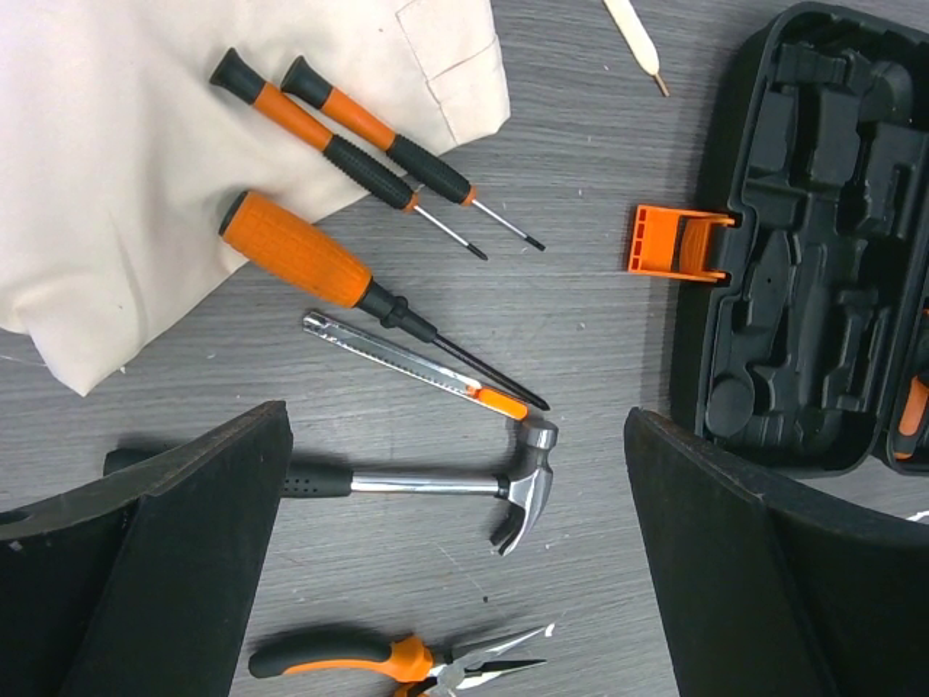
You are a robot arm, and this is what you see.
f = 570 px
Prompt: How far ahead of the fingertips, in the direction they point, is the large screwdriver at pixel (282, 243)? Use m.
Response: 0.101 meters.

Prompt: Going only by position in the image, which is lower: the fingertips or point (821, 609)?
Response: Point (821, 609).

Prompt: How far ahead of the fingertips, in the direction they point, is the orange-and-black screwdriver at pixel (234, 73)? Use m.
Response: 0.135 meters.

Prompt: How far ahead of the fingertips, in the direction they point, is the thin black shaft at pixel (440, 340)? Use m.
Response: 0.099 meters.

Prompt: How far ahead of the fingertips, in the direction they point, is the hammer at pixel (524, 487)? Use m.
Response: 0.054 meters.

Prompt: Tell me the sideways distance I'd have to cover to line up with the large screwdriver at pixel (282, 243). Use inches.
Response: Left 2.9 inches.

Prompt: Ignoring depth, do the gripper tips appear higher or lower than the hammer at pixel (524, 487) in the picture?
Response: Higher.

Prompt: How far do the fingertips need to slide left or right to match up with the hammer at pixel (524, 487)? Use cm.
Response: Right 3.4 centimeters.

